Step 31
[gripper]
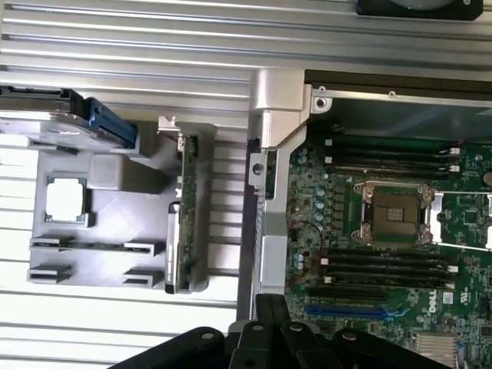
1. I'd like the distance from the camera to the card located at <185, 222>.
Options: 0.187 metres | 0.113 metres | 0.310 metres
0.310 metres
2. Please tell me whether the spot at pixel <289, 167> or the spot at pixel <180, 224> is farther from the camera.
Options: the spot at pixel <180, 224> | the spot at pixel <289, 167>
the spot at pixel <289, 167>
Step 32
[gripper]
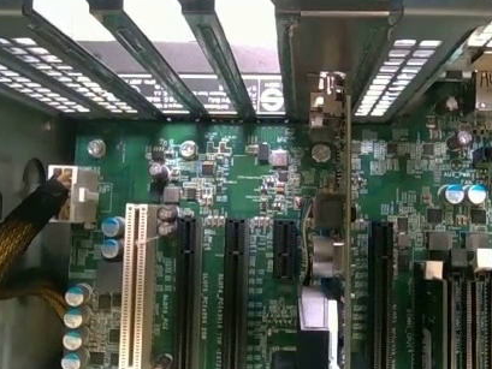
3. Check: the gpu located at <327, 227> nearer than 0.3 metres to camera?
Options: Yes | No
Yes
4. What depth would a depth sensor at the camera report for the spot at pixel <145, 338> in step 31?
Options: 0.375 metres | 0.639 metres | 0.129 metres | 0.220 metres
0.375 metres
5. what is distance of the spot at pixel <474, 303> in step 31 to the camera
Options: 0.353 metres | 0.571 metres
0.353 metres
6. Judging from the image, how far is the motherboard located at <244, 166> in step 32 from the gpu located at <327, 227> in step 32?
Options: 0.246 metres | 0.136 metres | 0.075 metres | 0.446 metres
0.075 metres
